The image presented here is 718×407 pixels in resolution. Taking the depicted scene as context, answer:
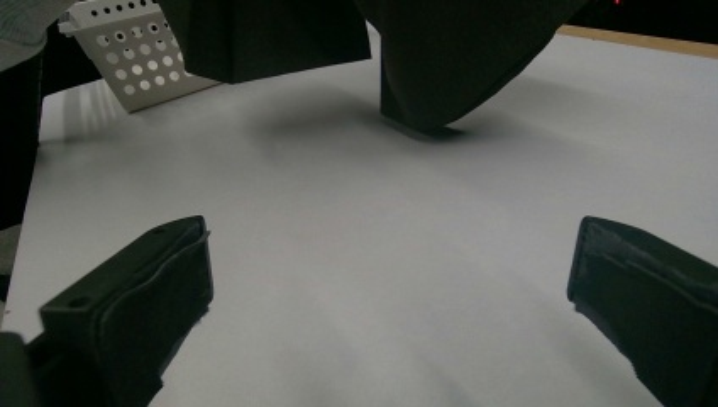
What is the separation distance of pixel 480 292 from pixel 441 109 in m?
0.134

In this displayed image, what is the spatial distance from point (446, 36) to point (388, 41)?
0.038 m

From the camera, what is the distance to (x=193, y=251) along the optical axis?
0.254 ft

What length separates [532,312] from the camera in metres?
0.156

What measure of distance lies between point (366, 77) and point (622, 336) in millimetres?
345

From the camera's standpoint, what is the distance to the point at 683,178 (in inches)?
8.26

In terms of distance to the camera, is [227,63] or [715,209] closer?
[715,209]

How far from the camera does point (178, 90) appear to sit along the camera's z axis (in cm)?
38.8

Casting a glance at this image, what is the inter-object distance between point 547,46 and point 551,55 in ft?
0.094

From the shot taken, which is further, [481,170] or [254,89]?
[254,89]

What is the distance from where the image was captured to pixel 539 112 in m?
0.287

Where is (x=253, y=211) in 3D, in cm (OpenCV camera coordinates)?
(-6.6, 0.5, 23.0)

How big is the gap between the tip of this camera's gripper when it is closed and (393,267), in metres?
0.076

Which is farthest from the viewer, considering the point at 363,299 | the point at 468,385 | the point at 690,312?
the point at 363,299

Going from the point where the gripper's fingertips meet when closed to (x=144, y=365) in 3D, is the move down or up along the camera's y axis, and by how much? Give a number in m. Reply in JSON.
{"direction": "down", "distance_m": 0.021}

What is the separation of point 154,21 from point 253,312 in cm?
31.8

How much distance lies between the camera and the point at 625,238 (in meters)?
0.076

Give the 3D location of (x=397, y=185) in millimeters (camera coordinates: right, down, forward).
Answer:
(25, -11, 234)

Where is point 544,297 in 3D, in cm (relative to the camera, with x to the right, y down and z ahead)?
(8.2, 4.2, 16.1)

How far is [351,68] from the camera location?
40.6cm

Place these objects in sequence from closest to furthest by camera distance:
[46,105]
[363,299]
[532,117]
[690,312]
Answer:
[690,312] < [363,299] < [532,117] < [46,105]

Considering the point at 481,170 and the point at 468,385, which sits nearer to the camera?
the point at 468,385

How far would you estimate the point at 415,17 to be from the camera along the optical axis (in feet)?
0.726

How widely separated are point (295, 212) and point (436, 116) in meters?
0.118

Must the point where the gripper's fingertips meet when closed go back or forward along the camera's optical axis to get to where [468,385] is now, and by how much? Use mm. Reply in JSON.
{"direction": "forward", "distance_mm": 24}

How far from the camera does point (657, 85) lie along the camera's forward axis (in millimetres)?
300

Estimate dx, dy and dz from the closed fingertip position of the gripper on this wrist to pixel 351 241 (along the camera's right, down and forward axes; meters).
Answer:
(-0.013, 0.014, 0.088)
